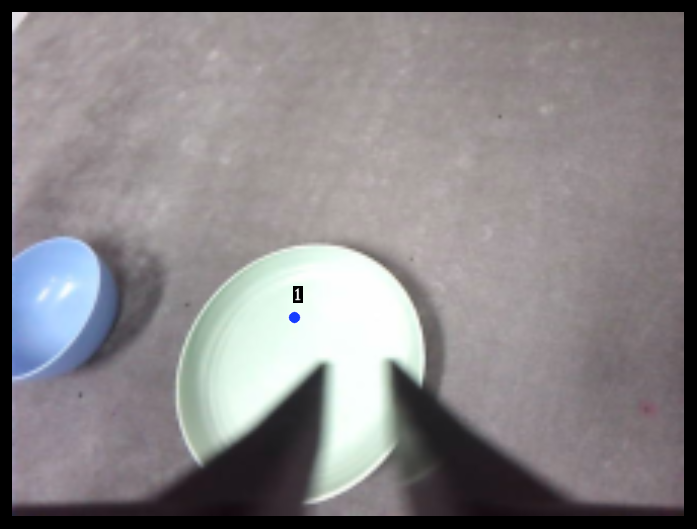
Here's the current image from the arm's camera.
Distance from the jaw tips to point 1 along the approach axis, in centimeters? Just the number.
25.8
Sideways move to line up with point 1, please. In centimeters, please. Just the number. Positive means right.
-5.3
